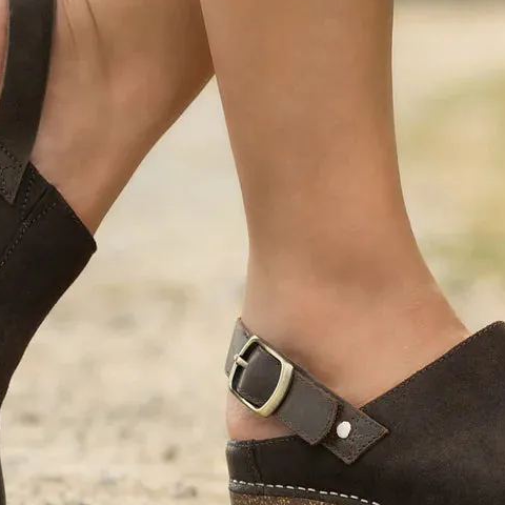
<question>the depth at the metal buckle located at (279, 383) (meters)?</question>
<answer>approximately 1.167 m</answer>
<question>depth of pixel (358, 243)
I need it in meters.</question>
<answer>approximately 1.152 m</answer>
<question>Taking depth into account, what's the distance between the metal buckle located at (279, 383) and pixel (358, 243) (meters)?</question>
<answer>approximately 0.076 m</answer>
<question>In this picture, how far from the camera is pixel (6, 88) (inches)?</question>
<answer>approximately 47.6 in</answer>
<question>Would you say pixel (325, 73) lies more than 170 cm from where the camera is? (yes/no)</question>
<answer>no</answer>
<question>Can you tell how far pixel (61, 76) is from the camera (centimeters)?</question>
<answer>approximately 121.9 cm</answer>
